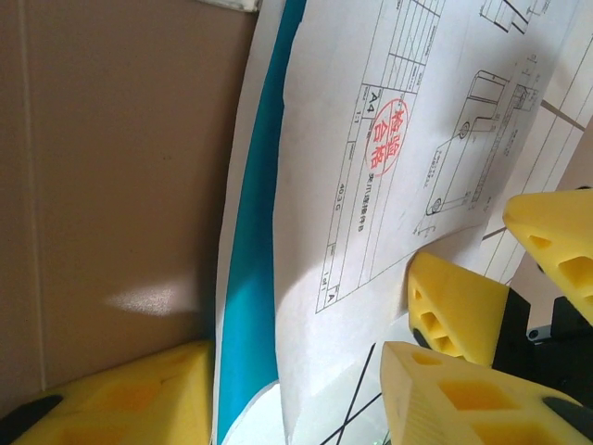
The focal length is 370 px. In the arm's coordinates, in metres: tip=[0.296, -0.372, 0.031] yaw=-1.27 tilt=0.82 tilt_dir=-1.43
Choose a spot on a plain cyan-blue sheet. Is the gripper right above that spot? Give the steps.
Plain cyan-blue sheet: pixel (248, 278)
Going straight down, the gripper lands at: (257, 323)
Gap right in the image ≈ -0.001 m
Gap up in the image ≈ 0.017 m
Image right, in the arm's axes = (cos(yaw), sin(yaw)) = (cos(-1.27), sin(-1.27)) = (0.296, -0.955)
Image up, in the arm's axes = (-sin(yaw), cos(yaw)) = (0.955, 0.296)
Move = gap right × image right + gap up × image up = -0.001 × (0.296, -0.955) + 0.017 × (0.955, 0.296) = (0.016, 0.006) m
New position = tip + move = (0.296, -0.372) + (0.016, 0.006) = (0.312, -0.366) m
Length of the move = √(0.016² + 0.006²) = 0.017 m
Lined up (within 0.02 m)? 0.017 < 0.02, so yes
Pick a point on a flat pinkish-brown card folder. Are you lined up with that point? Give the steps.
Flat pinkish-brown card folder: pixel (111, 185)
Going straight down, the gripper lands at: (257, 323)
Gap right in the image ≈ -0.025 m
Gap up in the image ≈ 0.052 m
Image right, in the arm's axes = (cos(yaw), sin(yaw)) = (cos(-1.27), sin(-1.27)) = (0.296, -0.955)
Image up, in the arm's axes = (-sin(yaw), cos(yaw)) = (0.955, 0.296)
Move = gap right × image right + gap up × image up = -0.025 × (0.296, -0.955) + 0.052 × (0.955, 0.296) = (0.042, 0.039) m
New position = tip + move = (0.296, -0.372) + (0.042, 0.039) = (0.338, -0.333) m
Length of the move = √(0.042² + 0.039²) = 0.057 m
Lined up (within 0.02 m)? 0.057 ≥ 0.02, so no
